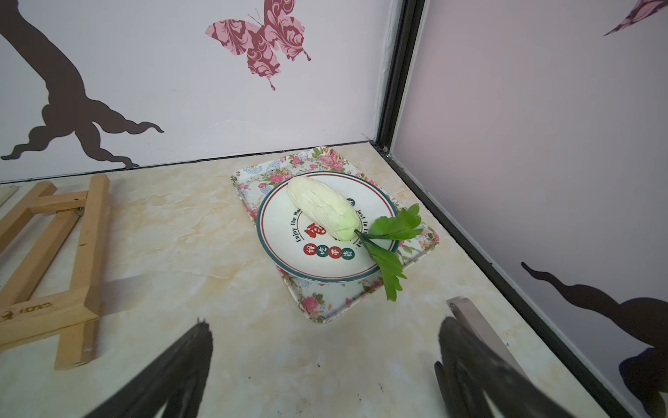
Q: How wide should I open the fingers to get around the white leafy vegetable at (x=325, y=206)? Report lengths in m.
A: Approximately 0.050 metres.
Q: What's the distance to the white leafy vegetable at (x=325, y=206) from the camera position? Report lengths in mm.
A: Estimated at 322 millimetres.
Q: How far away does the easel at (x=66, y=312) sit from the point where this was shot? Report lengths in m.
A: Looks like 0.210 metres.
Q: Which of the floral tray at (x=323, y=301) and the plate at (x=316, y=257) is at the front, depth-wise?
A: The floral tray.
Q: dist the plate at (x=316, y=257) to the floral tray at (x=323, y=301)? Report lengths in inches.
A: My estimate is 2.3 inches.
